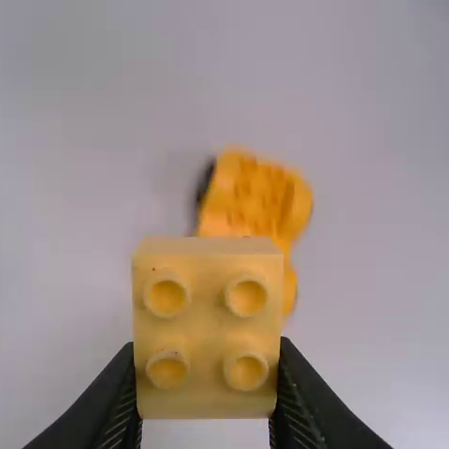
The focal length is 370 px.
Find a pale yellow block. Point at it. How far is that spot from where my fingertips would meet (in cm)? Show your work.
Where the fingertips would meet: at (206, 360), depth ≈ 9.5 cm
Pale yellow block: at (208, 292), depth ≈ 7.8 cm
Forward = object depth − fingertip depth = 7.8 − 9.5 = -1.7 cm
Right of the fingertips ≈ 0.0 cm
Down from the fingertips ≈ -2.1 cm
Total distance = √(forward² + right² + down²) = √((-1.7)² + 0.0² + (-2.1)²) = 2.7 cm
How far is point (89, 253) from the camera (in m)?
0.194
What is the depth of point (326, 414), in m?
0.058
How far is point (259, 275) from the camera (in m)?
0.077
